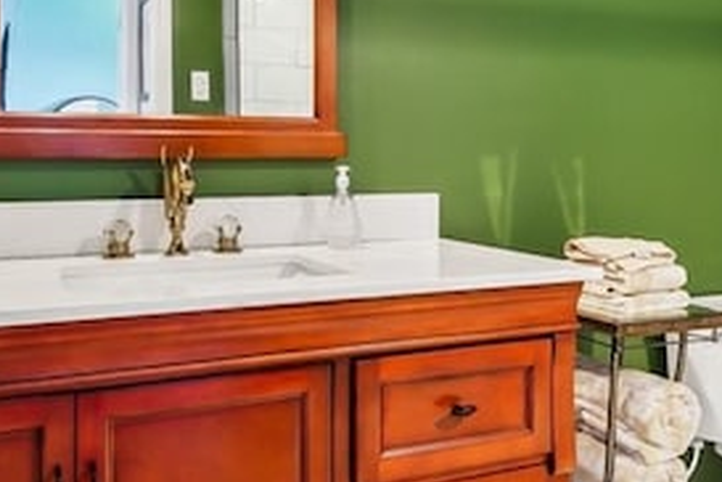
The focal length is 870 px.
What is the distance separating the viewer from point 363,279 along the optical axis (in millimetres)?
1404

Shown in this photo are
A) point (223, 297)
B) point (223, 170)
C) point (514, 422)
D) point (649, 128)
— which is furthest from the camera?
point (649, 128)

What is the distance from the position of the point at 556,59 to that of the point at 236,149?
2.93 feet

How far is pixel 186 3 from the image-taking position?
1.73 meters

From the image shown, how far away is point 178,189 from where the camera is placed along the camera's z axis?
1699mm

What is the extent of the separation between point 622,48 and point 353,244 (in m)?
0.98

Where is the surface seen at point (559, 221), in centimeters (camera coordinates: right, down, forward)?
(51, -6, 224)

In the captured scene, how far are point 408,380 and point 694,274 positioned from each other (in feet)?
4.34

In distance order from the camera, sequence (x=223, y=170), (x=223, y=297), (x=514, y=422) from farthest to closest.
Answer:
(x=223, y=170) > (x=514, y=422) > (x=223, y=297)

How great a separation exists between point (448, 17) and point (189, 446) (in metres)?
1.21

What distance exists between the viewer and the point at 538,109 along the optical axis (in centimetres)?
218

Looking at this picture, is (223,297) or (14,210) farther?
(14,210)

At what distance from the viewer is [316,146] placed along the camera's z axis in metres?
1.89

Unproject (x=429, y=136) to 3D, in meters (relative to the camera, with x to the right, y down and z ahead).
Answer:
(0.16, -0.25, 2.05)

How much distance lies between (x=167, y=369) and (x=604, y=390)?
1.03 meters

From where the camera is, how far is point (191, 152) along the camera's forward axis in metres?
1.75

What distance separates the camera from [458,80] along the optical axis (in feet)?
6.78

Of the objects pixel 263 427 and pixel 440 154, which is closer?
pixel 263 427

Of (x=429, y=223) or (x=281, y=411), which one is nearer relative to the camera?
(x=281, y=411)

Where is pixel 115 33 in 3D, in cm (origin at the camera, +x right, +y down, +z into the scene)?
(-48, -41, 167)

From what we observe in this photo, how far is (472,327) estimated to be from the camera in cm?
147

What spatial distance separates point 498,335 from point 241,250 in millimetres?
583

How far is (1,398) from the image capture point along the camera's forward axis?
1.15 m
